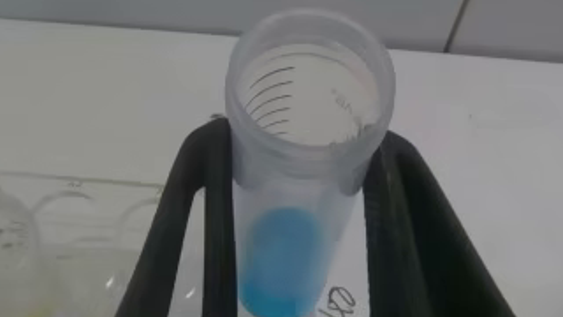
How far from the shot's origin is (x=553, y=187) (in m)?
0.342

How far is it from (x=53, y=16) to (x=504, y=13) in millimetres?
304

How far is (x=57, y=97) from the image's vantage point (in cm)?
35.6

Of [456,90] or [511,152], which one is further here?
[456,90]

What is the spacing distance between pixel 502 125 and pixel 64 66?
286 millimetres

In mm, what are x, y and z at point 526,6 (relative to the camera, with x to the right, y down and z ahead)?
(157, -98, 377)

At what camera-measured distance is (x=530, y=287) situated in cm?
30.0

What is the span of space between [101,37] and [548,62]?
0.312 metres

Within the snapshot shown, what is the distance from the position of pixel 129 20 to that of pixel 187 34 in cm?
4.1

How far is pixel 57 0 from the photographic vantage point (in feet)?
1.256

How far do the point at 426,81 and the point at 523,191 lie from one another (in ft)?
0.317

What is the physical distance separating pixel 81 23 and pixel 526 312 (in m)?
0.333

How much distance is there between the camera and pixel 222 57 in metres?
0.390

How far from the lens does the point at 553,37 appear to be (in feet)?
1.294

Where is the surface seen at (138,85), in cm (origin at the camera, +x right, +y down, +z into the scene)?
(-9.3, -4.7, 36.7)

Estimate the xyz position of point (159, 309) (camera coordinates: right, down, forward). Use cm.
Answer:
(-1.8, 2.2, 8.2)

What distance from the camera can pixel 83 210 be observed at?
1.002 ft

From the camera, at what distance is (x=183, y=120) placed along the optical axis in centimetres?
35.2

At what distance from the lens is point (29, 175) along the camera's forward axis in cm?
32.0

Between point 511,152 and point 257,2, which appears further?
point 257,2
